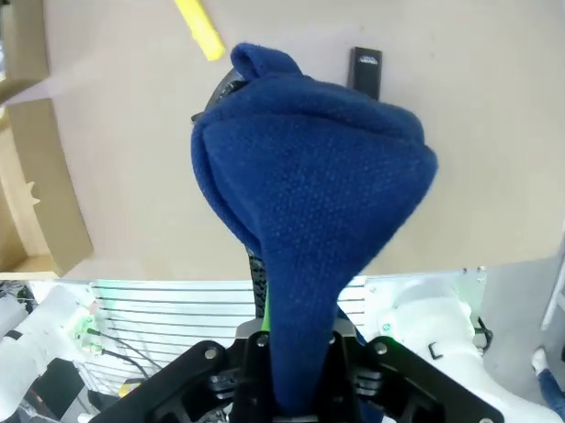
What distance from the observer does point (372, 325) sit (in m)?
0.57

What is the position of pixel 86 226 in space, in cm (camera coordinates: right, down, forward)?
(-29.0, 2.1, 43.1)

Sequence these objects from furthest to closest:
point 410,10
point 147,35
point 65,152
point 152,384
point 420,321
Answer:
point 420,321 → point 65,152 → point 147,35 → point 410,10 → point 152,384

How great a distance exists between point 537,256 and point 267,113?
47.9cm

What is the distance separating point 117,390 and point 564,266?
188.1 centimetres

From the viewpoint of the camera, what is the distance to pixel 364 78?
0.963ft

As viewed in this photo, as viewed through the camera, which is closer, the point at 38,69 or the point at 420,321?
the point at 38,69

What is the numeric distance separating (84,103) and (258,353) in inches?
16.47

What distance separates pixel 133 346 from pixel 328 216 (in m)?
0.78

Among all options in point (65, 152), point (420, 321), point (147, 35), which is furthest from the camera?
point (420, 321)

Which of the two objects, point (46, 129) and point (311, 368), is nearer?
point (311, 368)

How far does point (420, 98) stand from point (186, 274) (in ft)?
1.22

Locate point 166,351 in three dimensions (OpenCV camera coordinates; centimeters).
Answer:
(-26.3, 31.9, 67.4)

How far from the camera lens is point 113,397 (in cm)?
77.8

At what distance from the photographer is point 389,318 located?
54.4 cm

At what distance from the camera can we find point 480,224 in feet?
1.20

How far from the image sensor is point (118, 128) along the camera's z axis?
1.231 feet

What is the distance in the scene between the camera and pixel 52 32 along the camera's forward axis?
1.101 feet

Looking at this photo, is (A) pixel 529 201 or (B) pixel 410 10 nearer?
(B) pixel 410 10

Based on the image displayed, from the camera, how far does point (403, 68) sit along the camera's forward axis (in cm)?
31.8

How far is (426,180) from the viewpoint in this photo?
76mm

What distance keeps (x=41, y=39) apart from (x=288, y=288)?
0.50 metres

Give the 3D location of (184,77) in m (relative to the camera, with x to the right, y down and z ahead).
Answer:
(-0.112, -0.154, 0.347)
